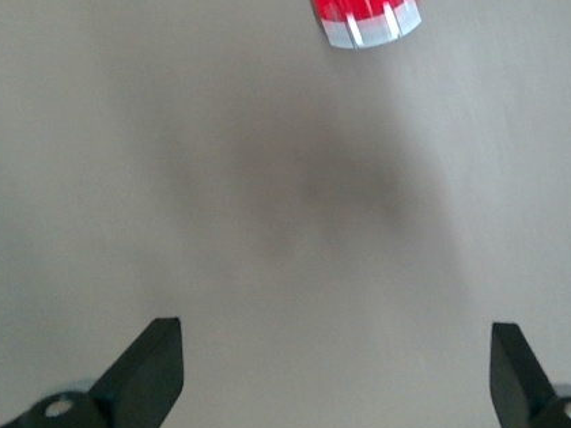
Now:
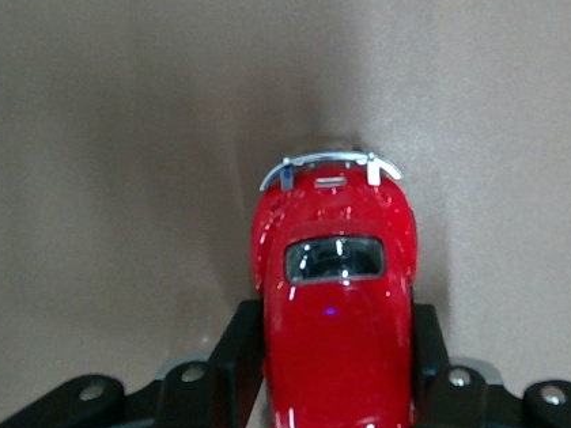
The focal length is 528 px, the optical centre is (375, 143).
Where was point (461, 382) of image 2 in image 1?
on the gripper
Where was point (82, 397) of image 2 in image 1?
on the gripper
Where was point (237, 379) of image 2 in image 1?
on the gripper
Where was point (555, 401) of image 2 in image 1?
on the gripper
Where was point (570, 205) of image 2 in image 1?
out of view
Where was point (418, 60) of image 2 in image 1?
out of view
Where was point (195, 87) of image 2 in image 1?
out of view
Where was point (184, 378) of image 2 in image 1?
on the gripper
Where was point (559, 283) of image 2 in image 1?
out of view
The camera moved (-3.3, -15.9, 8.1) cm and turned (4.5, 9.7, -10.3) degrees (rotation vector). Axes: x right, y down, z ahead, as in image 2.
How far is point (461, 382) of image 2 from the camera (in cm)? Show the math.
Same point in image 1: it moves with the camera, so can't triangulate
Depth ≈ 11.4 cm
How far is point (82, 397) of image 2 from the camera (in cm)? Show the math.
Same point in image 1: it moves with the camera, so can't triangulate
Depth ≈ 10.6 cm
